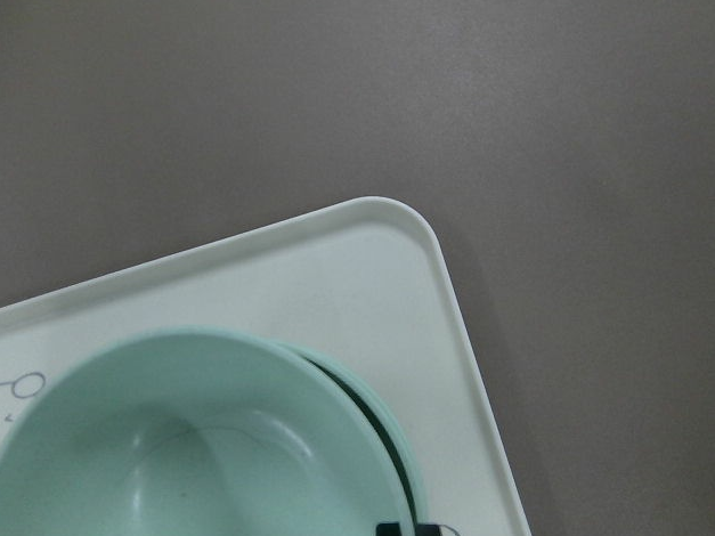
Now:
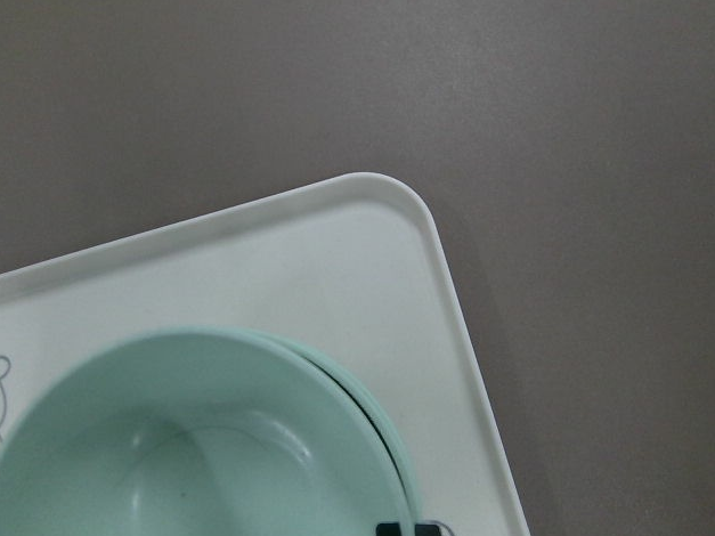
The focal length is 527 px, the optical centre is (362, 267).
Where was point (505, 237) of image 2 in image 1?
[507, 255]
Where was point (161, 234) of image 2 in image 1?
[183, 257]
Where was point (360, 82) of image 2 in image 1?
[368, 109]
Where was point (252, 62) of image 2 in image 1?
[265, 92]
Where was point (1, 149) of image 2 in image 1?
[34, 179]
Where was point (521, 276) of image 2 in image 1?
[523, 292]
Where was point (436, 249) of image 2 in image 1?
[441, 268]
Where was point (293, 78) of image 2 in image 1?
[304, 106]
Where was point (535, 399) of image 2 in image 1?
[537, 409]
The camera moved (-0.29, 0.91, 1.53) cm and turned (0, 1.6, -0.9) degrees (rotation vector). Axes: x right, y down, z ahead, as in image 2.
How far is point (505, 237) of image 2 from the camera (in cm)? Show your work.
In image 1: (507, 255)
Lens distortion: small
With the camera's turn undone = (507, 255) rotated by (0, -1.6, 0.9) degrees = (491, 257)
Parallax in y = 257 - 237 = 20 px
Pixels from centre = 257 - 267 = -10 px
Depth = (focal length * move down - pixels from centre * move ahead) / parallax = (527 * 0.91 - (-10) * 1.53) / 20 = (479.57 - (-15.3)) / 20 = 494.87 / 20 = 24.7 cm
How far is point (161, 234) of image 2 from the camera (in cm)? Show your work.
In image 1: (183, 257)
Lens distortion: small
With the camera's turn undone = (183, 257) rotated by (0, -1.6, 0.9) degrees = (167, 254)
Parallax in y = 254 - 234 = 20 px
Pixels from centre = 254 - 267 = -13 px
Depth = (focal length * move down - pixels from centre * move ahead) / parallax = (527 * 0.91 - (-13) * 1.53) / 20 = (479.57 - (-19.89)) / 20 = 499.46 / 20 = 25.0 cm
